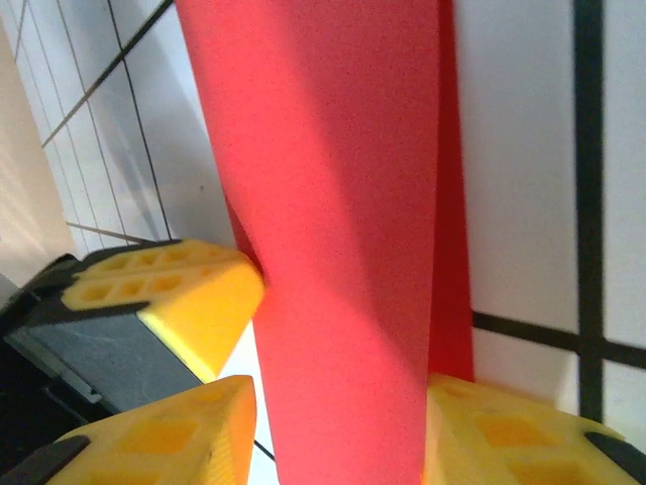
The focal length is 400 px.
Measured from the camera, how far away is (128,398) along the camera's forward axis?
128 mm

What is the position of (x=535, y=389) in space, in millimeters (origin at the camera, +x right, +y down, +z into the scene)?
(41, 28, 76)

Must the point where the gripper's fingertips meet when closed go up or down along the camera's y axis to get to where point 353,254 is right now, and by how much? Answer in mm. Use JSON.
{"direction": "up", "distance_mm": 32}

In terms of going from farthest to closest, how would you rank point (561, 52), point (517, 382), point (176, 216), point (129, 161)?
point (129, 161), point (176, 216), point (517, 382), point (561, 52)

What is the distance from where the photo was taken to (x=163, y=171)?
0.197m

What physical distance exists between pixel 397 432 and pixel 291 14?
11.2cm

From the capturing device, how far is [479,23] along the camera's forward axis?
0.214 feet

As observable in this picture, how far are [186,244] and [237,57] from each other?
73mm

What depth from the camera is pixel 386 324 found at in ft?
0.336

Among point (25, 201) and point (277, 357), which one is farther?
point (25, 201)

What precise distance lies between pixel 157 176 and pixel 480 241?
0.175 m

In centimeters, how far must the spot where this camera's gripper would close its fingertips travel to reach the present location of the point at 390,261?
3.4

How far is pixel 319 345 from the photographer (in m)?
0.128

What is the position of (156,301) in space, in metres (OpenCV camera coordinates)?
(-0.050, 0.017, 0.120)

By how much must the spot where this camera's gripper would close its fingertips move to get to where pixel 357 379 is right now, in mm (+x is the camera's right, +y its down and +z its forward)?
(8, 5, 25)

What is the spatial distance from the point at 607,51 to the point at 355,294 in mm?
74

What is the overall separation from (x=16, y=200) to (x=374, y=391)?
0.643 meters

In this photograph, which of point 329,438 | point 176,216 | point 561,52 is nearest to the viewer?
point 561,52

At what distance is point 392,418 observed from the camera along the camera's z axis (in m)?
0.110

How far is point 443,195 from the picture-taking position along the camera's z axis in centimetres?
8.0

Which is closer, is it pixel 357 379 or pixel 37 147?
pixel 357 379

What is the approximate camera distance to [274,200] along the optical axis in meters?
0.125

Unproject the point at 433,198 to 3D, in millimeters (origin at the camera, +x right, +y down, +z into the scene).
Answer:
(23, -10, 81)

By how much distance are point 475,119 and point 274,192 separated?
69 mm

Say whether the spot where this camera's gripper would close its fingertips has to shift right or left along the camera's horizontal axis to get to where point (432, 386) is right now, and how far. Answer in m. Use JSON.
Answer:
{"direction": "right", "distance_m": 0.020}

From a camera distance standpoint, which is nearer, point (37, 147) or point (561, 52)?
point (561, 52)

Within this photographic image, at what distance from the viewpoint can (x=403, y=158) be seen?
8.4 centimetres
